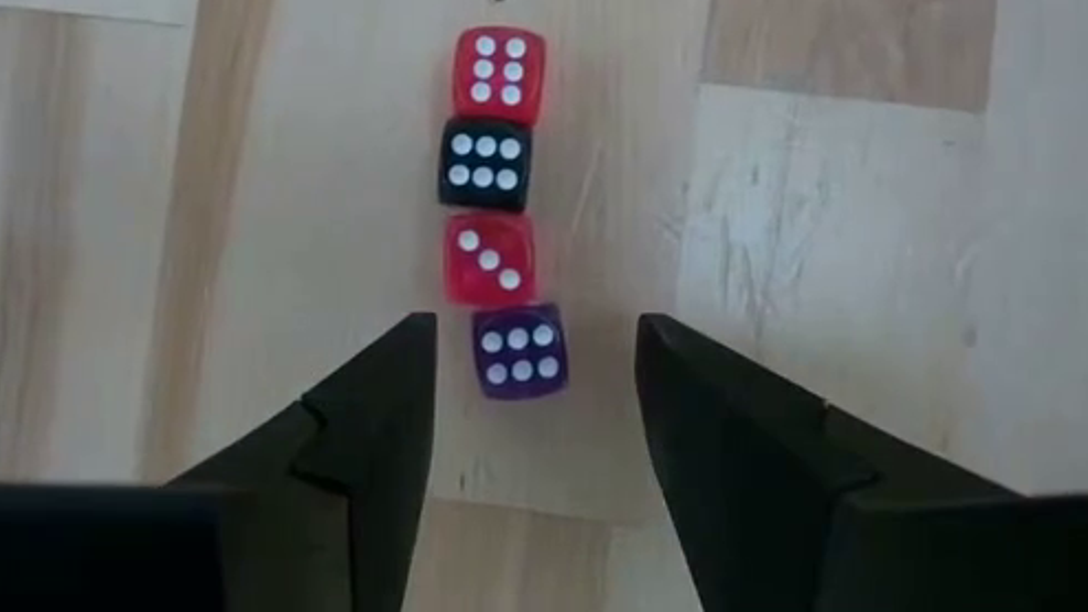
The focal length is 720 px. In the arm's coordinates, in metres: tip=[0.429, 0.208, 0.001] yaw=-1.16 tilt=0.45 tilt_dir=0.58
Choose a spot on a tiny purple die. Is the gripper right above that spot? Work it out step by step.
Tiny purple die: pixel (520, 344)
Where the gripper would land: (545, 343)
Error right in the picture ≈ -0.003 m
Error up in the picture ≈ 0.000 m
Picture right, in the arm's axes = (cos(yaw), sin(yaw)) = (cos(-1.16), sin(-1.16)) = (0.399, -0.917)
Picture up, in the arm's axes = (-sin(yaw), cos(yaw)) = (0.917, 0.399)
Move = error right · picture right + error up · picture up = -0.003 · (0.399, -0.917) + 0.000 · (0.917, 0.399) = (-0.001, 0.003) m
Target = tip + move = (0.429, 0.208) + (-0.001, 0.003) = (0.428, 0.211) m
Length of the move = √((-0.001)² + 0.003²) = 0.003 m
Lined up (within 0.02 m)? 0.003 < 0.02, so yes
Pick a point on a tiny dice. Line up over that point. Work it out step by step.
Tiny dice: pixel (501, 51)
Where the gripper would land: (545, 343)
Error right in the picture ≈ -0.006 m
Error up in the picture ≈ 0.044 m
Picture right, in the arm's axes = (cos(yaw), sin(yaw)) = (cos(-1.16), sin(-1.16)) = (0.399, -0.917)
Picture up, in the arm's axes = (-sin(yaw), cos(yaw)) = (0.917, 0.399)
Move = error right · picture right + error up · picture up = -0.006 · (0.399, -0.917) + 0.044 · (0.917, 0.399) = (0.038, 0.023) m
Target = tip + move = (0.429, 0.208) + (0.038, 0.023) = (0.467, 0.231) m
Length of the move = √(0.038² + 0.023²) = 0.044 m
Lined up to begin with (within 0.02 m)? 0.044 ≥ 0.02, so no
